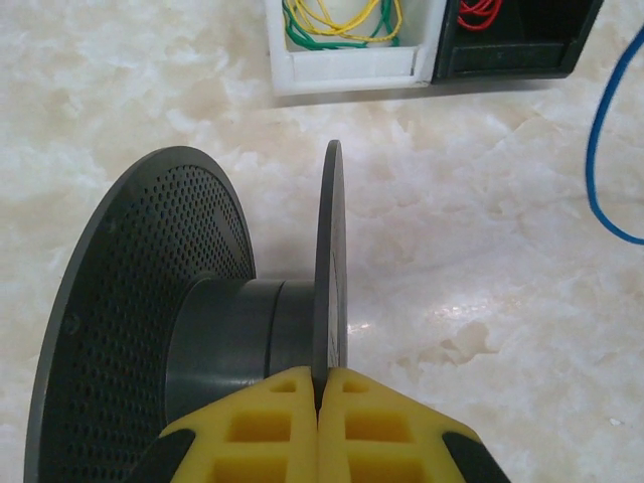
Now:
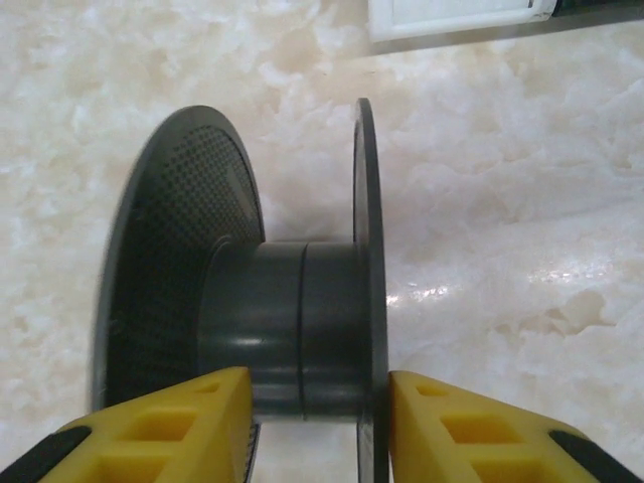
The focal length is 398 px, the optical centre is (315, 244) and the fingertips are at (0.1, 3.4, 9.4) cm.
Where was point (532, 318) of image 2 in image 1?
[429, 350]
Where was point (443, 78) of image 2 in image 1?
[342, 131]
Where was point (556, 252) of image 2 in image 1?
[446, 287]
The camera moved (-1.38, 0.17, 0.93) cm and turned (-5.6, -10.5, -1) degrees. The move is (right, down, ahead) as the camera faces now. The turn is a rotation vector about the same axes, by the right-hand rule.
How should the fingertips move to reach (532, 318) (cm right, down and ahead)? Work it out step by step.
Match in image 1: (429, 350)
Lens distortion: small, but the shift is too small to rely on once the turn is undone
Depth ≈ 27.2 cm
Right of the camera ≈ 15.1 cm
Down from the camera ≈ 5.1 cm
From the fingertips = (right, down, depth) - fingertips = (15.1, 5.1, 27.2) - (0.1, 3.4, 9.4) = (15.0, 1.7, 17.8) cm
Is that point where the fingertips would close? no
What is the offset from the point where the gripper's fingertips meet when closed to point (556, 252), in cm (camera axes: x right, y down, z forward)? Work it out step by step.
Match in image 1: (446, 287)
Lens distortion: small, but the shift is too small to rely on once the turn is undone
Depth ≈ 27.4 cm
Right of the camera ≈ 16.9 cm
Down from the camera ≈ 0.5 cm
From the fingertips = (right, down, depth) - fingertips = (16.9, 0.5, 27.4) - (0.1, 3.4, 9.4) = (16.8, -2.9, 18.0) cm
Is that point where the fingertips would close? no
